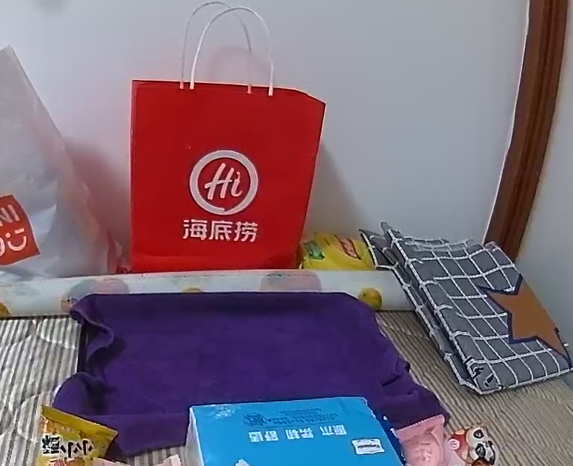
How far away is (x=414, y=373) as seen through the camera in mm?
522

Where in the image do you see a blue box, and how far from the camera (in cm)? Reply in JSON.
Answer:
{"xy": [290, 455], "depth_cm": 29.4}

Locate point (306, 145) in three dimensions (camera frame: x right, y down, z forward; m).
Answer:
(0.027, -0.110, 0.566)

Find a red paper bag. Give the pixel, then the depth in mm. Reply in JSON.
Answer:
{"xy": [226, 179], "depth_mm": 562}

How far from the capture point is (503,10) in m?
0.71

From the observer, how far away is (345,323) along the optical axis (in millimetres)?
559

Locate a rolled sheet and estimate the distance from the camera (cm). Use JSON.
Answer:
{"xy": [129, 285], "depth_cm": 50.9}

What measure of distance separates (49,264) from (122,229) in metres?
0.18

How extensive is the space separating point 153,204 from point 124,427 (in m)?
0.30

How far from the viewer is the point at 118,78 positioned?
0.59m

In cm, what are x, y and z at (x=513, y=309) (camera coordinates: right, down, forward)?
(36.4, 9.9, 65.7)

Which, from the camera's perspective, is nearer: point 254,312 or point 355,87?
point 254,312

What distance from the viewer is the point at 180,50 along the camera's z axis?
602mm

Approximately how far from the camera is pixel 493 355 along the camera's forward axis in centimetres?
54.2

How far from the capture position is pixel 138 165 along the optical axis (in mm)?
524

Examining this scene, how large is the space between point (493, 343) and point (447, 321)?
87mm

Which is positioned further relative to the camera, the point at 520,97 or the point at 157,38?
the point at 520,97

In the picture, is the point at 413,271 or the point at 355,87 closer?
the point at 413,271

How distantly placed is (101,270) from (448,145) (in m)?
0.62

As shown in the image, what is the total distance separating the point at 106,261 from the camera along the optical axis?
22.36 inches

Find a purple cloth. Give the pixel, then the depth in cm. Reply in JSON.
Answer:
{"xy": [240, 357], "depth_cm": 48.1}
